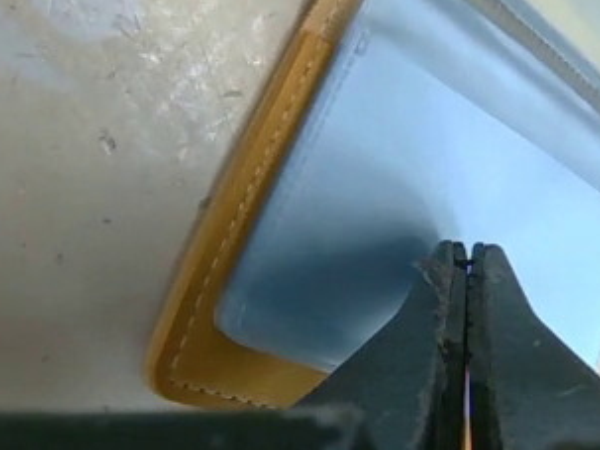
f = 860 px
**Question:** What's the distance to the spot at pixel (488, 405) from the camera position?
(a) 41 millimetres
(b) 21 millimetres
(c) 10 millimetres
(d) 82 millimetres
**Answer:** (d)

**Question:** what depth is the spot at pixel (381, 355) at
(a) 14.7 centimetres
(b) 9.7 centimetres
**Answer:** (b)

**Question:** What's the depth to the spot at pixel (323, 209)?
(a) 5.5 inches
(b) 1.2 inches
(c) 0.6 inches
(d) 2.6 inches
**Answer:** (a)

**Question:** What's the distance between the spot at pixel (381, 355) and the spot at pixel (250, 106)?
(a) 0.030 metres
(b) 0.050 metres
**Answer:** (b)

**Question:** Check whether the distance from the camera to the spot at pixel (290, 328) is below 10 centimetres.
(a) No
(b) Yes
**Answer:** (a)

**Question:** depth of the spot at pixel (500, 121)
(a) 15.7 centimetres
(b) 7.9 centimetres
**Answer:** (a)

